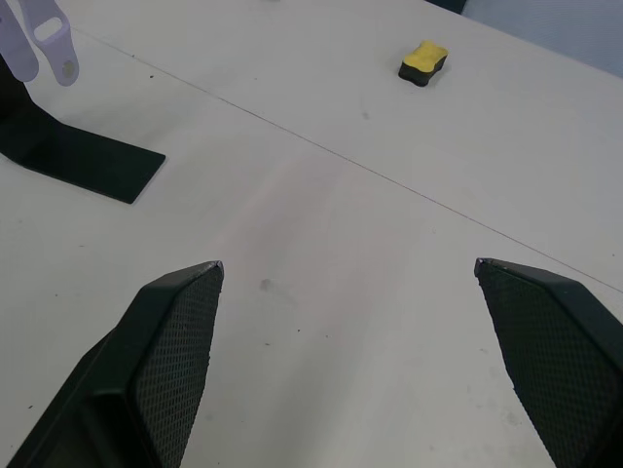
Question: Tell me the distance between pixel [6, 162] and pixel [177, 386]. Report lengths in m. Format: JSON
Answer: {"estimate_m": 0.320}

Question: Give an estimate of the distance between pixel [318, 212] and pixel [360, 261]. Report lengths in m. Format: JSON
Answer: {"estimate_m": 0.055}

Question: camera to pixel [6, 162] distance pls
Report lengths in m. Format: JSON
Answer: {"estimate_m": 0.294}

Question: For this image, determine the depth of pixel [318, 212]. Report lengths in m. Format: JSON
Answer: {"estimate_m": 0.314}

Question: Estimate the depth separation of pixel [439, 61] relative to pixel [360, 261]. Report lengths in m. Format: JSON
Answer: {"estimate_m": 0.167}

